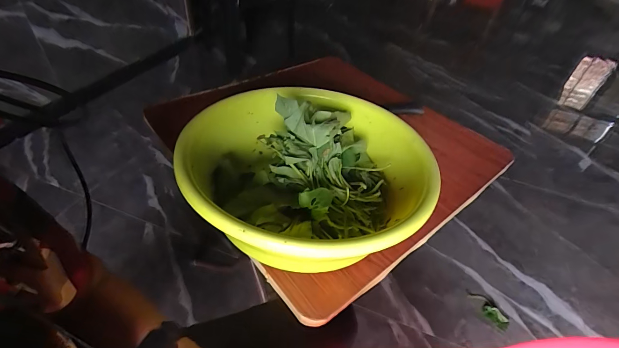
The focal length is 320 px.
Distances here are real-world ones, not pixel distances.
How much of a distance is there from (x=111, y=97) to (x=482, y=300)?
186.4 centimetres

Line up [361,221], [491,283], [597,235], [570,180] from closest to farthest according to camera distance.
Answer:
[361,221] < [491,283] < [597,235] < [570,180]

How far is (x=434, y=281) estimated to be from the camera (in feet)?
3.073

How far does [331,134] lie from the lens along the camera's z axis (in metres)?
0.450

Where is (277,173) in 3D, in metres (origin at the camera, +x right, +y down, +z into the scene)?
(-0.049, -0.001, 0.478)

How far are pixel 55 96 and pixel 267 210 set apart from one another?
1648mm

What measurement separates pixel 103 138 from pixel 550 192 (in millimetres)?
1974

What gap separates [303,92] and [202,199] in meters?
0.312

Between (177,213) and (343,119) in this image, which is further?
(177,213)

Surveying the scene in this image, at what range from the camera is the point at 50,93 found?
4.981ft

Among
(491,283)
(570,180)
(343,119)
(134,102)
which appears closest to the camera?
(343,119)

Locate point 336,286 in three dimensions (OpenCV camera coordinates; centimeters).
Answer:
(3.6, 14.8, 41.9)

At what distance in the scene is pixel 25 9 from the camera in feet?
4.819

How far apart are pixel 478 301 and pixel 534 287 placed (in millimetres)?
218

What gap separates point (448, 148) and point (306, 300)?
0.475 metres

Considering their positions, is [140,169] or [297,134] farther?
[140,169]

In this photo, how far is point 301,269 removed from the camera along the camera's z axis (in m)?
0.401

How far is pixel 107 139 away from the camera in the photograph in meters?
1.439

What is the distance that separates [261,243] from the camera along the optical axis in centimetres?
31.4

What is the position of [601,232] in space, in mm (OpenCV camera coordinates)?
(1117, 224, 1210)

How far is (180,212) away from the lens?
122.5 cm

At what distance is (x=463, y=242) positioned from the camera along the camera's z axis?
1069 millimetres

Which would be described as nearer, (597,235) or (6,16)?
(597,235)
